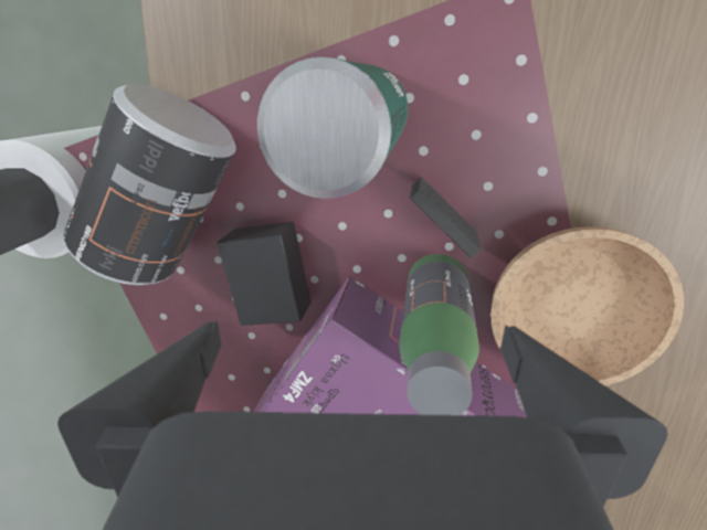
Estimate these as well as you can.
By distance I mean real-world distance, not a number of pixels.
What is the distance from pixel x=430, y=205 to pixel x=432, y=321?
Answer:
75mm
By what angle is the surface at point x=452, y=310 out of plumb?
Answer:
1°
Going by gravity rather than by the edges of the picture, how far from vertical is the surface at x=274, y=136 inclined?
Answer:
90°
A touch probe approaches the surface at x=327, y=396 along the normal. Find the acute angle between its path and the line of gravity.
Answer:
0°
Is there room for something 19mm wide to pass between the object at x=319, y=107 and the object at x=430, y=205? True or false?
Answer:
True
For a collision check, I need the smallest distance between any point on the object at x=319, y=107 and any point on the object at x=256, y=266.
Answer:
67mm
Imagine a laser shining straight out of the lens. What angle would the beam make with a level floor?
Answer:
66°
